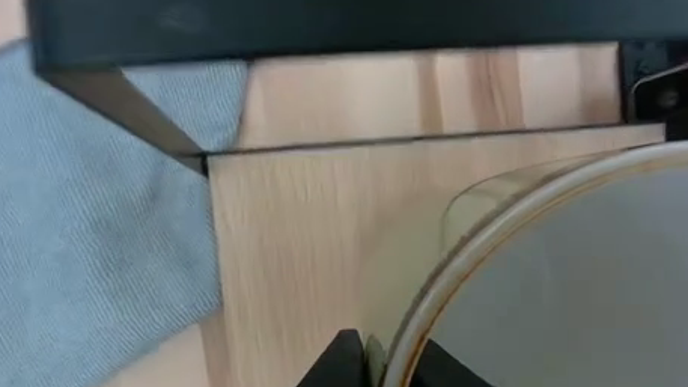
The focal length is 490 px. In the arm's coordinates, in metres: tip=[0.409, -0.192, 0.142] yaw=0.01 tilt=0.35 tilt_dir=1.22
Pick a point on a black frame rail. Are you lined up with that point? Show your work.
Black frame rail: at (295, 21)
Where the gripper would land: (327, 306)
Error right in the picture: about -0.020 m
Error up in the picture: about 0.053 m
Picture right, in the arm's axes = (cos(yaw), sin(yaw)) = (cos(0.01), sin(0.01)) = (1.000, 0.010)
Picture up, in the arm's axes = (-sin(yaw), cos(yaw)) = (-0.010, 1.000)
Move = error right * picture right + error up * picture up = -0.020 * (1.000, 0.010) + 0.053 * (-0.010, 1.000) = (-0.021, 0.053) m
Target = tip + move = (0.409, -0.192) + (-0.021, 0.053) = (0.388, -0.139) m
Length of the move = sqrt((-0.021)^2 + 0.053^2) = 0.057 m
Lined up (within 0.02 m)? 0.057 >= 0.02, so no
